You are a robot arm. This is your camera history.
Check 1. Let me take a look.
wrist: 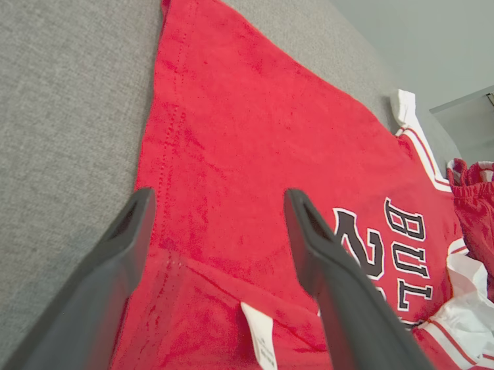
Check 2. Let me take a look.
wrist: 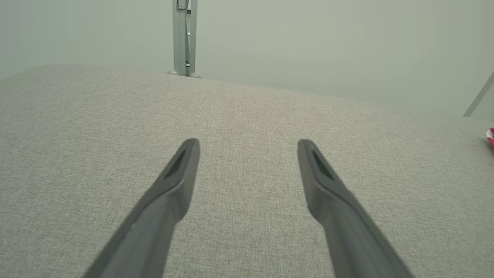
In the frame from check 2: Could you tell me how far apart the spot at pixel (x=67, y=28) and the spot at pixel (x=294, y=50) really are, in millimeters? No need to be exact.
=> About 642 mm.
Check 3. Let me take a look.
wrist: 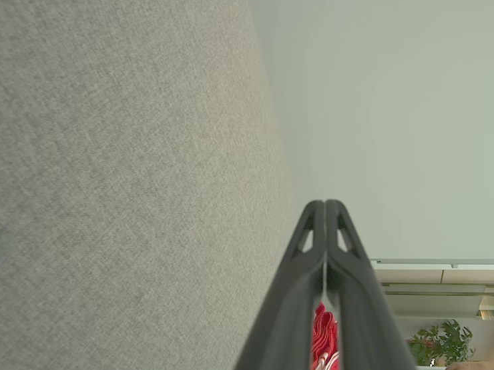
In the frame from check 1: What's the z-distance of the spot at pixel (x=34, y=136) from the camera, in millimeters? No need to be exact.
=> 116 mm, roughly.
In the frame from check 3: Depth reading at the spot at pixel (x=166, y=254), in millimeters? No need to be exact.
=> The camera is 201 mm from the spot at pixel (x=166, y=254).
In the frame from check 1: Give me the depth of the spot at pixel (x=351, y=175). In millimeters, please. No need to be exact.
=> I'd say 257 mm.
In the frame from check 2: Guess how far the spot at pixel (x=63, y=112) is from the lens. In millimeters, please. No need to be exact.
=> That's 295 mm.
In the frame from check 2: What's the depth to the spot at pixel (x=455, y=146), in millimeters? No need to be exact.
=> It's roughly 366 mm from the lens.
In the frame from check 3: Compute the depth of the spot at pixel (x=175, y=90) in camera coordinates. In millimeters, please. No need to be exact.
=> 208 mm.
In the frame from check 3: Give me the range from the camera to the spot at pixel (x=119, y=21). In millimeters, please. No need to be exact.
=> Approximately 170 mm.
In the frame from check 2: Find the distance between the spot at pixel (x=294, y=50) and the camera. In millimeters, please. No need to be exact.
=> Close to 684 mm.
